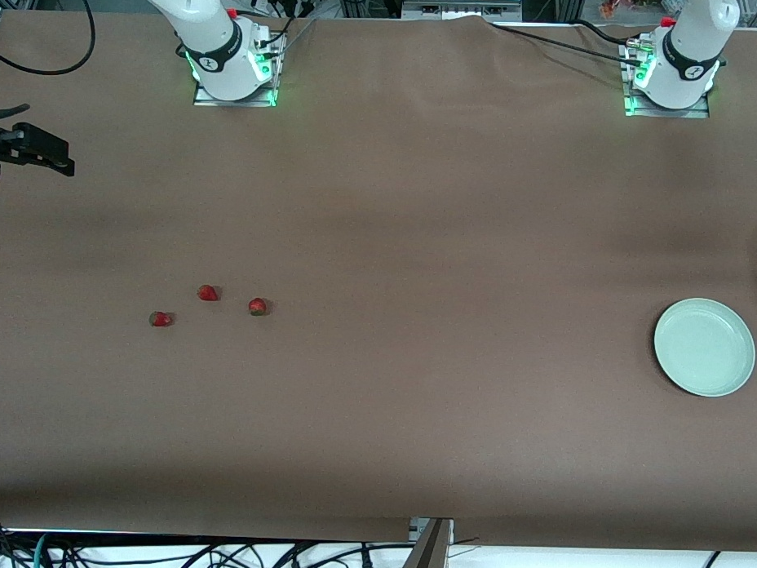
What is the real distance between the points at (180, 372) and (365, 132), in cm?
65.3
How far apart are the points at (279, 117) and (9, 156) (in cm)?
69.7
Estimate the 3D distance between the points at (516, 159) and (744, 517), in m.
0.844
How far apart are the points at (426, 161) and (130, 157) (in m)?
0.676
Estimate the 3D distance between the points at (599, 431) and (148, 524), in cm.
84.8
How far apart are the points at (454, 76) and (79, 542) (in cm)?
122.3
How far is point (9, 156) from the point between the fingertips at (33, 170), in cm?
8.2
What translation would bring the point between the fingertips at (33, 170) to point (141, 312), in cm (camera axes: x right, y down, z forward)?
-10.4, 19.7, 41.9
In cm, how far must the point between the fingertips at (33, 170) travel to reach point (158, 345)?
48.0
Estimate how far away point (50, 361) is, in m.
1.058
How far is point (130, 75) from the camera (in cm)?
128.8
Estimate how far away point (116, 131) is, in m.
1.233
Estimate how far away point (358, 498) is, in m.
0.980
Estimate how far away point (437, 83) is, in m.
1.261
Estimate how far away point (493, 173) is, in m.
1.199
